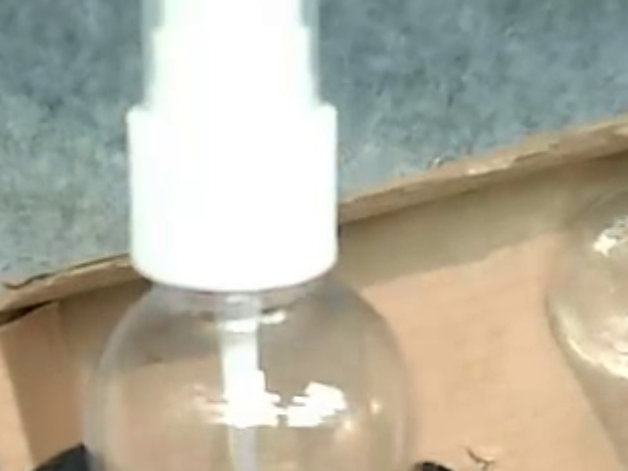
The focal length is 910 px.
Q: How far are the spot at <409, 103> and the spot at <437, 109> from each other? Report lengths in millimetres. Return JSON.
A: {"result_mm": 6}
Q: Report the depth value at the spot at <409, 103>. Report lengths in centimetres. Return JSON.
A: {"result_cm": 18.4}
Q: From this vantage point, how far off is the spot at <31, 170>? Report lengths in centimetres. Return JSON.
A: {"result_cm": 17.3}
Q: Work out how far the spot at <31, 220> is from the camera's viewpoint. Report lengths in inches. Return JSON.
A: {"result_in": 6.8}
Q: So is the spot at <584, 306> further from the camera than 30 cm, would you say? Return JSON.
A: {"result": false}
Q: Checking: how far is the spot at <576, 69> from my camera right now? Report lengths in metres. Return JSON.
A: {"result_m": 0.189}
